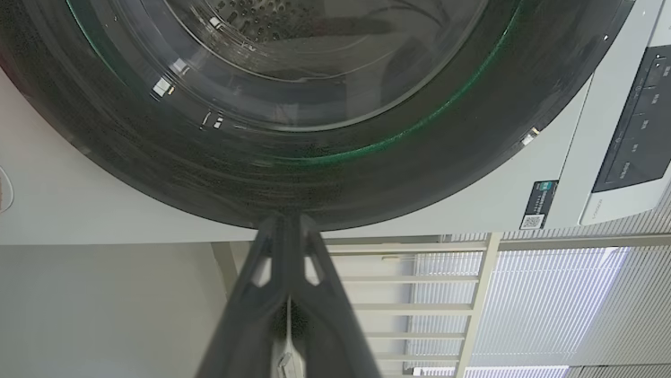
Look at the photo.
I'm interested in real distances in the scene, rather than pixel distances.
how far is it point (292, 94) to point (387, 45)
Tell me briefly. The distance separating point (292, 94) and point (387, 45) is roughly 9.0 cm.
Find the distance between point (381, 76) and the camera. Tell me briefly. Point (381, 76) is at a depth of 36.0 cm.
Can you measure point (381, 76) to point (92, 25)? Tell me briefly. Between point (381, 76) and point (92, 25), the distance is 23.1 cm.
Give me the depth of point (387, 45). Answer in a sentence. Relative to the camera, point (387, 45) sits at a depth of 34.9 cm.
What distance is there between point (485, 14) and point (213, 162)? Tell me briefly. Point (485, 14) and point (213, 162) are 24.4 cm apart.
